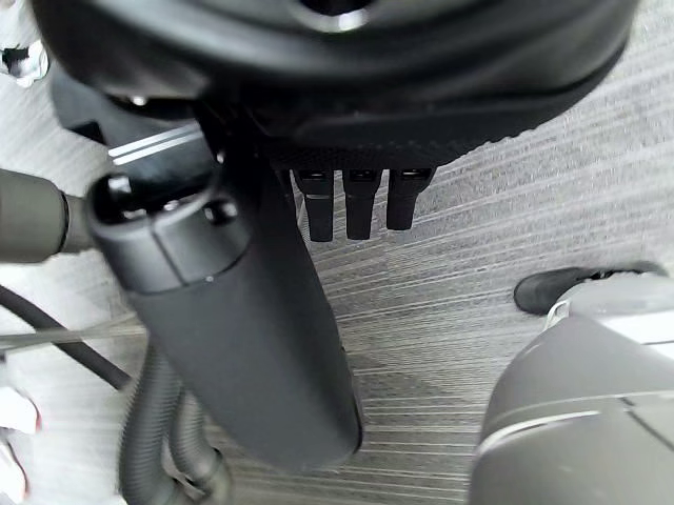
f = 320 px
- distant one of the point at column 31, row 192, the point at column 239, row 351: The point at column 31, row 192
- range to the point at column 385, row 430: 24.7 inches
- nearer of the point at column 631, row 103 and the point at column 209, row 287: The point at column 209, row 287
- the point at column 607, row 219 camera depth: 18.6 inches
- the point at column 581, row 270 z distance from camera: 19.0 inches
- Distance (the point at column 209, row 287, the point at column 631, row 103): 25.4 inches
